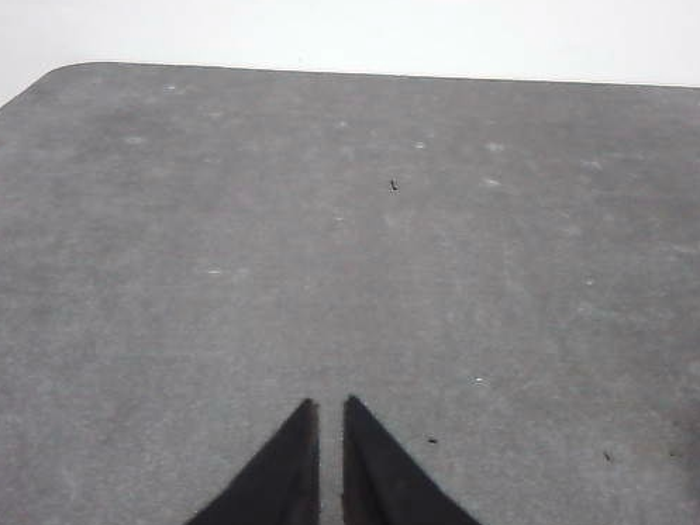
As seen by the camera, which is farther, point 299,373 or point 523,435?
point 299,373

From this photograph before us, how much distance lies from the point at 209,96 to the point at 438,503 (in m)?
0.587

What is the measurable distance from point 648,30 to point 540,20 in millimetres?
117

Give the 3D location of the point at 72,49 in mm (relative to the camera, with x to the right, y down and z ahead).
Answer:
(-295, -226, 675)

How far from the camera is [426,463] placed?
25.9 cm

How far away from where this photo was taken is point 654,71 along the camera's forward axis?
712 mm

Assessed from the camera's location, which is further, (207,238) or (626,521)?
(207,238)

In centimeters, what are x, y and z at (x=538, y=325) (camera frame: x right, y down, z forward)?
(10.0, 3.4, 34.1)

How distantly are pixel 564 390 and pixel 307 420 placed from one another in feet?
0.714

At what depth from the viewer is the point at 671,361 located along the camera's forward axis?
323mm

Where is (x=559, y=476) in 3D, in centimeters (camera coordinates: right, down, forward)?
(8.3, 8.5, 25.8)

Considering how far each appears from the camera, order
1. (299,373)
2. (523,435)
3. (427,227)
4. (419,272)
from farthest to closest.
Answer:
(427,227) > (419,272) > (299,373) > (523,435)

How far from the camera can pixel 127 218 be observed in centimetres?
41.0

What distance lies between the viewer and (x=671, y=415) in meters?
0.291

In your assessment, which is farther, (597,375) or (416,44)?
(416,44)

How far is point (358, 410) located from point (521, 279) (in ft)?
0.919

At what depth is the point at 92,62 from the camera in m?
0.687

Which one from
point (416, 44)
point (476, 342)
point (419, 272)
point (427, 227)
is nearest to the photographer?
point (476, 342)

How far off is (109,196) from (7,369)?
174 millimetres

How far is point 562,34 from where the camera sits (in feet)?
2.251

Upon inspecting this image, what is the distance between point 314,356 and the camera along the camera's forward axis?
0.309 meters

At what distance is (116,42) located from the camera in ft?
2.209

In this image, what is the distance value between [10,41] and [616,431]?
68.3cm
